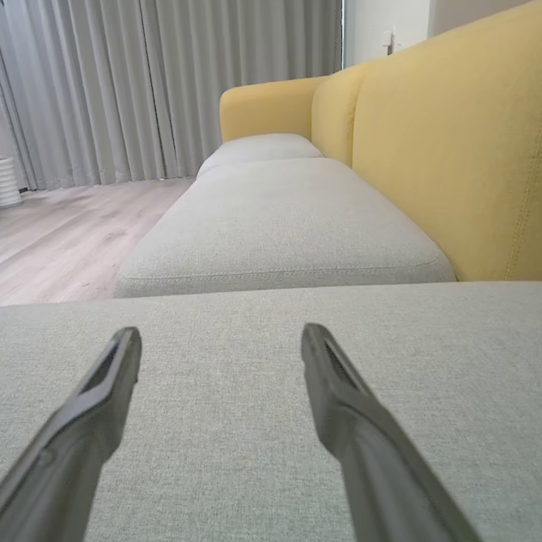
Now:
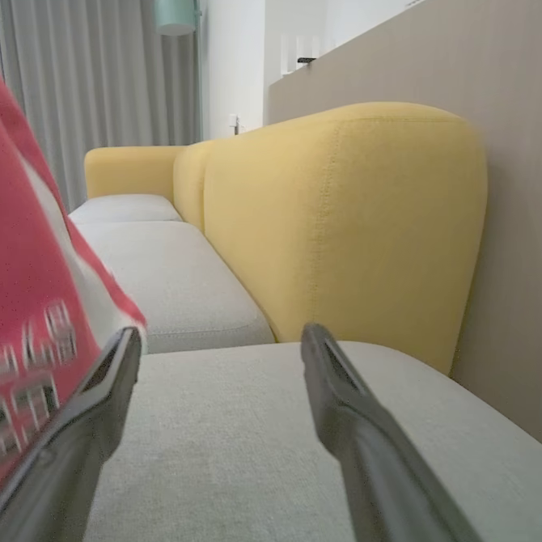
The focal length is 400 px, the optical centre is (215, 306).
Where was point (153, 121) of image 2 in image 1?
[289, 56]
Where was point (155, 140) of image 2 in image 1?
[291, 75]
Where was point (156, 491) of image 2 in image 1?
hidden
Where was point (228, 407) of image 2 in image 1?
[445, 341]
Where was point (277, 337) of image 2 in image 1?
[458, 276]
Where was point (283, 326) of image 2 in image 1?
[468, 264]
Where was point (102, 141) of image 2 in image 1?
[236, 83]
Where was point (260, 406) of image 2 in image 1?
[485, 343]
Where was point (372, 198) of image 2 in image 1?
out of view
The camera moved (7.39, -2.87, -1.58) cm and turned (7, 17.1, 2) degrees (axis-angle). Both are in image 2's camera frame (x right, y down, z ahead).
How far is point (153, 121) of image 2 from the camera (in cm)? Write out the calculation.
Match in image 1: (289, 56)
Lens distortion: small
Corrected for the turn = (289, 56) rotated by (-7, -17.1, -2) degrees = (160, 121)
Parallax in x = 160 - 153 = 7 px, too small to triangulate
Depth ≈ 340.7 cm
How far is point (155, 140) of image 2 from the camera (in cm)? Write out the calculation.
Match in image 1: (291, 75)
Lens distortion: small
Corrected for the turn = (291, 75) rotated by (-7, -17.1, -2) degrees = (163, 138)
Parallax in x = 163 - 155 = 8 px, too small to triangulate
Depth ≈ 345.6 cm
